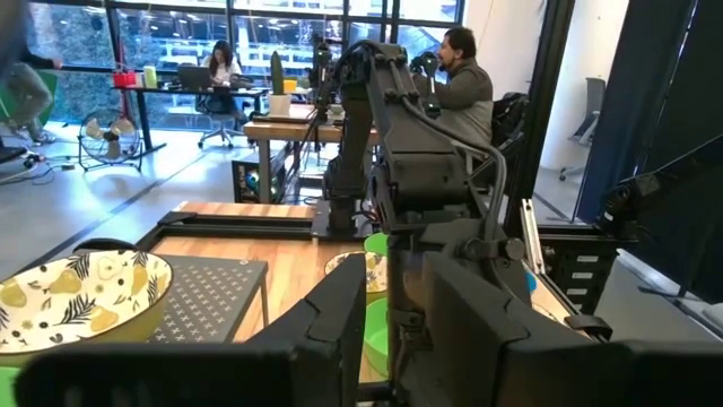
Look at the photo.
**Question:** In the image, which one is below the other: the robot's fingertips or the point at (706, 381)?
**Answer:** In the image, the point at (706, 381) is below the robot's fingertips.

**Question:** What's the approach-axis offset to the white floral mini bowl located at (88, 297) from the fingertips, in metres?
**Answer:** Approximately 0.163 metres.

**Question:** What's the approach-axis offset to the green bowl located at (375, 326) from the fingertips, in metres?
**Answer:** Approximately 0.322 metres.

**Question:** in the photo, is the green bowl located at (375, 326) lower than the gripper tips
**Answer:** Yes.

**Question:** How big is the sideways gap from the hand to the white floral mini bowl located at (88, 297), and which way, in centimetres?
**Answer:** I'd say 24.2 centimetres left.

